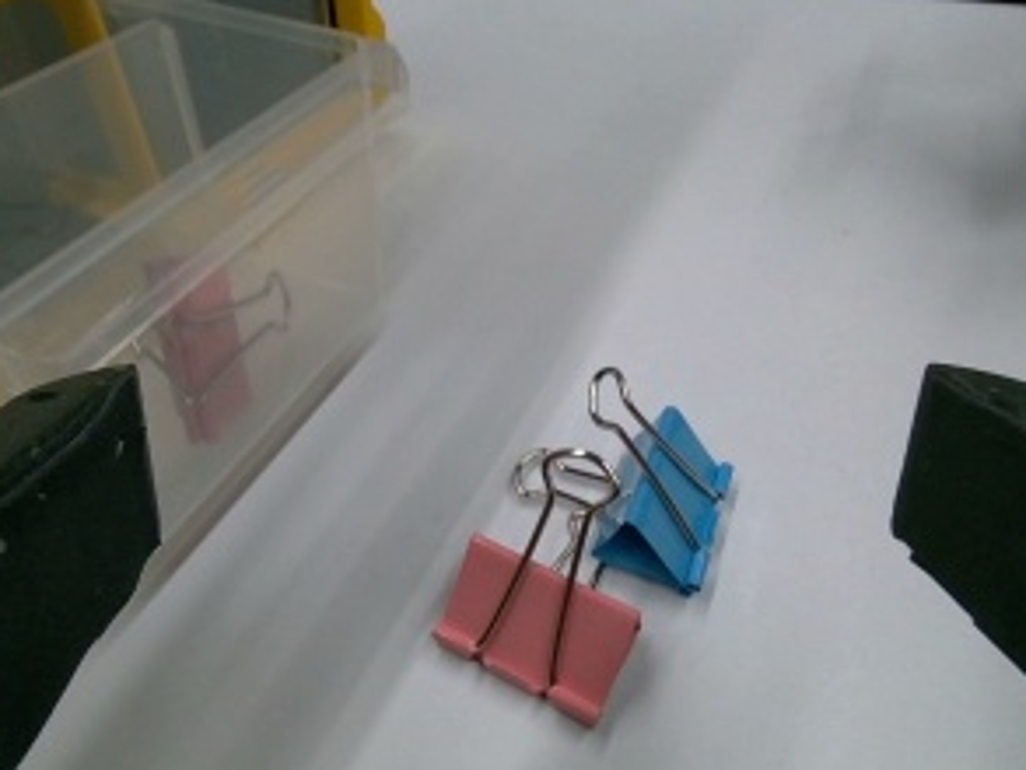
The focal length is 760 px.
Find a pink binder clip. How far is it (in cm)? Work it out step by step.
Location: (530, 624)
Endpoints: (473, 537), (636, 610)
Size in the image = √((636 − 473)² + (610 − 537)²) = 179 px
Actual size ≈ 3.9 cm
Distance from the camera = focal length × actual size ÷ size in the image = 760 × 3.9 ÷ 179 = 16.6 cm
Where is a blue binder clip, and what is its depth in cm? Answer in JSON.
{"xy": [660, 523], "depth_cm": 18.6}
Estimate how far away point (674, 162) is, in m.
0.338
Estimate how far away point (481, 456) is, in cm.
22.0
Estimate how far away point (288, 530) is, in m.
0.203
